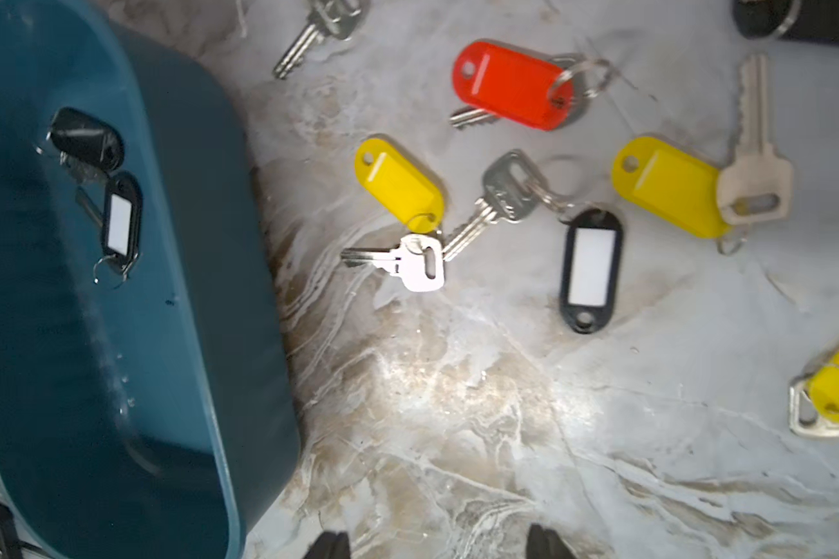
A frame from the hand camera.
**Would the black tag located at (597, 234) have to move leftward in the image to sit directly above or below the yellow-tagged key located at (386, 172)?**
Yes.

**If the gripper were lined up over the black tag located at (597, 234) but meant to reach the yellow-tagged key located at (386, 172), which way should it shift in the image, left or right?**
Left.

